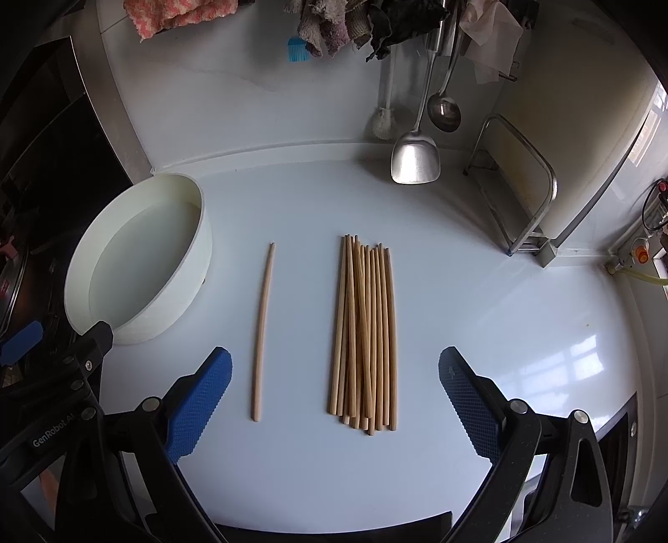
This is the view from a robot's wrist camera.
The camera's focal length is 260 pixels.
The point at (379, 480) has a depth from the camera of 21.6 centimetres.
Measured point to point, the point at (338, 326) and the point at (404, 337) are 8.1 centimetres apart.
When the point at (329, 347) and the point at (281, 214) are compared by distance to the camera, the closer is the point at (329, 347).
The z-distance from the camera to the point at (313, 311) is 31.1 centimetres.
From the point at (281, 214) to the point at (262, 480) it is 36.9 centimetres.
